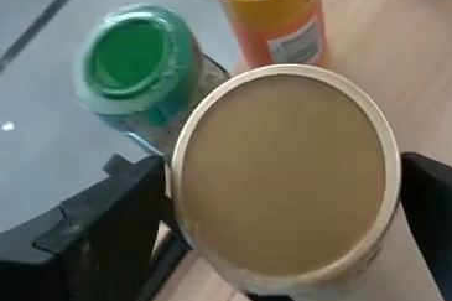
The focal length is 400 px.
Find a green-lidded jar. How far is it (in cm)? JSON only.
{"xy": [145, 77], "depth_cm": 13.1}
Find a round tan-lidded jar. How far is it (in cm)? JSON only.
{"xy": [285, 160], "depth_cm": 9.9}
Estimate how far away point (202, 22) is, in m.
1.506
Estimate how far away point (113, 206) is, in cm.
7.3
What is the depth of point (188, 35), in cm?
13.6
